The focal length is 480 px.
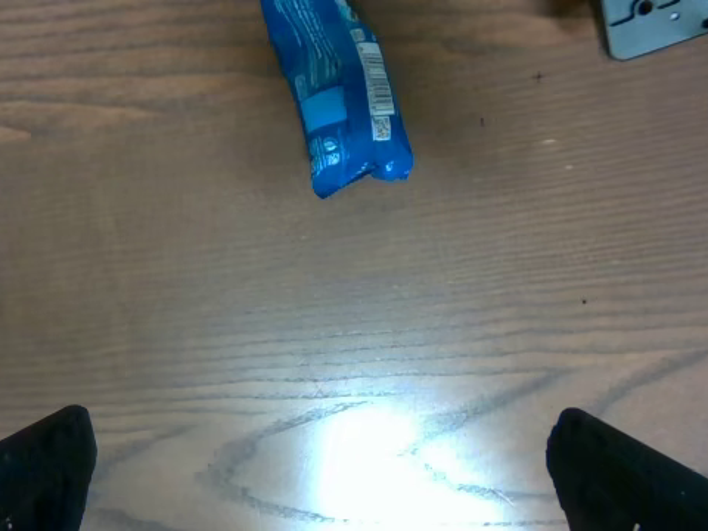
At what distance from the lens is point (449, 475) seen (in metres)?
0.282

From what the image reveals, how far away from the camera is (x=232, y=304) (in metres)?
0.272

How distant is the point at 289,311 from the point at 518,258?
13.2 centimetres

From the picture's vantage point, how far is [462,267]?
0.901ft

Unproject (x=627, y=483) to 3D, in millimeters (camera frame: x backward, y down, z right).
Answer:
(-76, 33, 42)

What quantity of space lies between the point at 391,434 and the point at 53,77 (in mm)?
283

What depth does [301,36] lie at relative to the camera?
9.24 inches

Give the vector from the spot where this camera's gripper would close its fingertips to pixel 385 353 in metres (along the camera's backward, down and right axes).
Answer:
(-0.182, 0.016, 0.026)

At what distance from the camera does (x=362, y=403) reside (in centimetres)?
27.8

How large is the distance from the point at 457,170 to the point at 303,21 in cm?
11.3

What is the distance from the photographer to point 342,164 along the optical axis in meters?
0.236

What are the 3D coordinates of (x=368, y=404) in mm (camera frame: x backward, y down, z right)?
(-279, 81, 8)

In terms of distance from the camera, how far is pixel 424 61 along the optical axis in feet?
0.875

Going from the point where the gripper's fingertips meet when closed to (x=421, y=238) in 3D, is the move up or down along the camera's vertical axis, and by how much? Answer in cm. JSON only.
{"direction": "up", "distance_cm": 4.9}

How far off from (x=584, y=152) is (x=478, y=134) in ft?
0.193

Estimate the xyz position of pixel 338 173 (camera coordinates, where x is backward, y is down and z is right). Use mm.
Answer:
(-239, -46, -8)

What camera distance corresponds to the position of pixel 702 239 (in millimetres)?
277

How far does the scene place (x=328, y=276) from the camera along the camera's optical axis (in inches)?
10.75

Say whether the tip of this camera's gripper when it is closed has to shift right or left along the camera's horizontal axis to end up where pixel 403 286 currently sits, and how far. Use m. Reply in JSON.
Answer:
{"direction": "right", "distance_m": 0.036}

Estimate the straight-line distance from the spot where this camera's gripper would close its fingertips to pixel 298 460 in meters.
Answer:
0.204

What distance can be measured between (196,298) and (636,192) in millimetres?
253

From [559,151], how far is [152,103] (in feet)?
0.751
